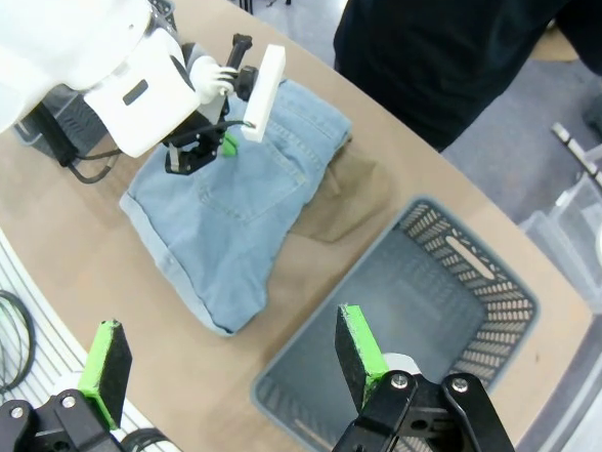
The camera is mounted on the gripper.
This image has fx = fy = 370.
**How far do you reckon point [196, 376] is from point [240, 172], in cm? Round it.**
approx. 29cm

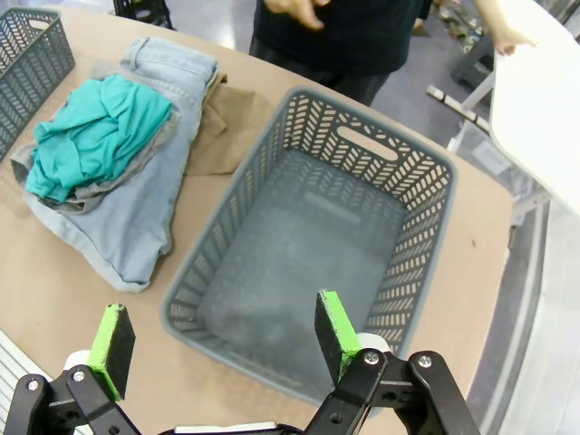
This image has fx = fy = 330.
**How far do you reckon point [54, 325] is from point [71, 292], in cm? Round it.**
approx. 6cm

